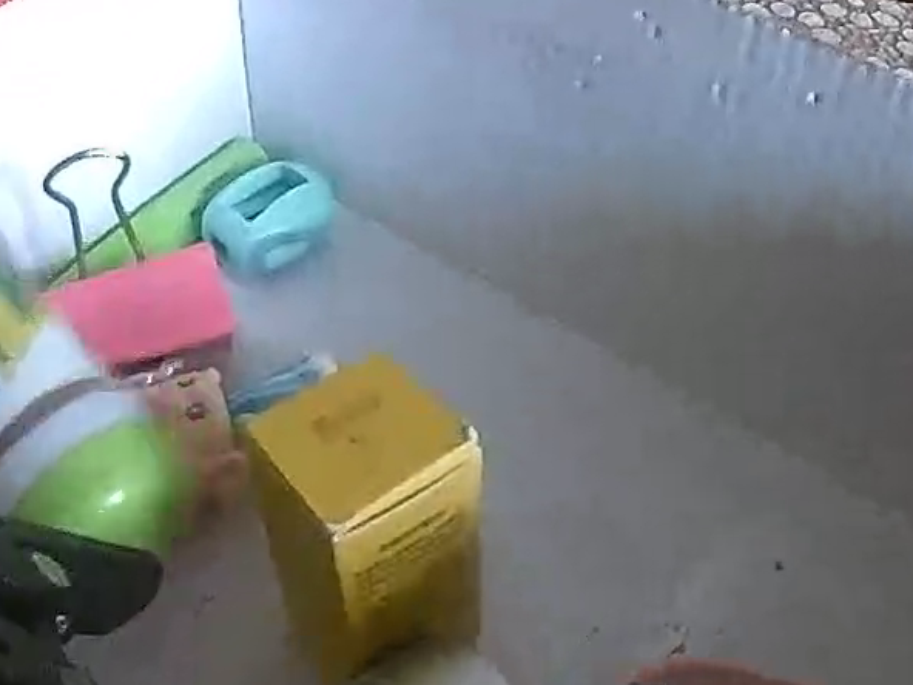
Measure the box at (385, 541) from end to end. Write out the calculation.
Physical size ≈ 5.3 cm
Endpoints: (339, 370), (413, 641)
Apparent size = √((413 − 339)² + (641 − 370)²) = 281 px
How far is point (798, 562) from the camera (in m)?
0.266
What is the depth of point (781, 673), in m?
0.247
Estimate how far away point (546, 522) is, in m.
0.270
